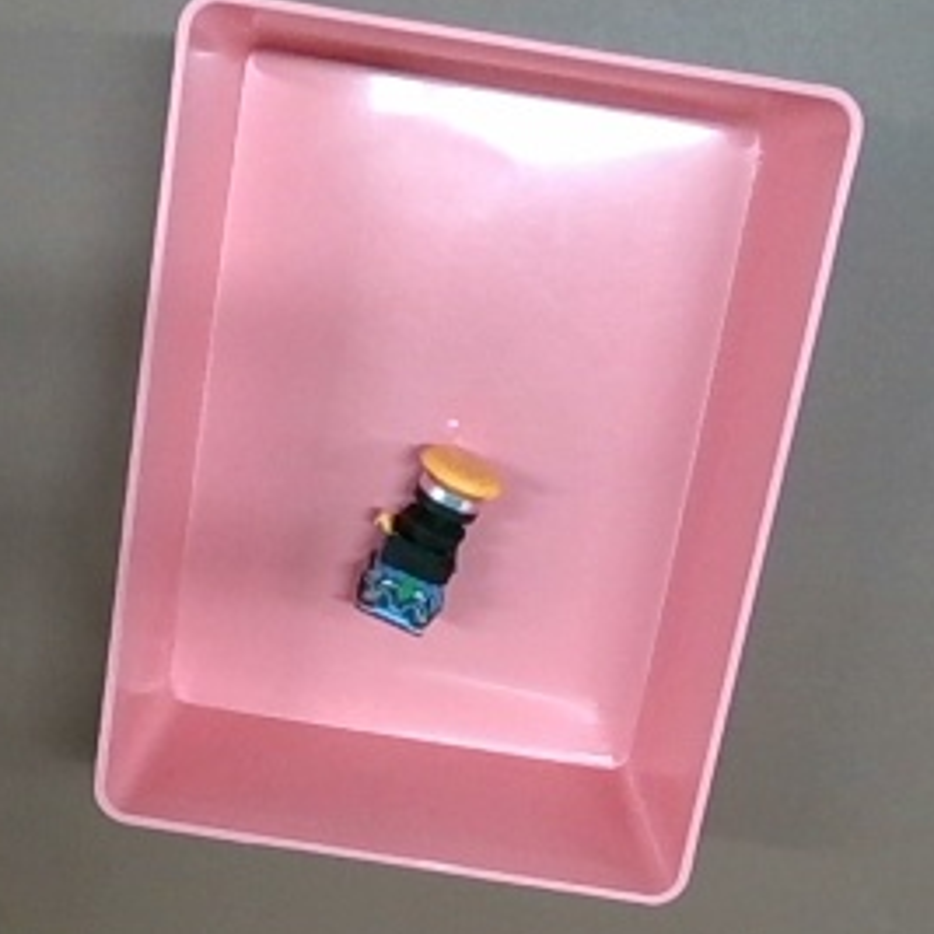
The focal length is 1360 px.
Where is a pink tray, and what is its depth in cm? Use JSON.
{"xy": [540, 253], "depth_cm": 57.8}
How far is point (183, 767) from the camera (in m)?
0.586
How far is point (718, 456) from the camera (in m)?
0.567
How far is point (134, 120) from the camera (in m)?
0.571
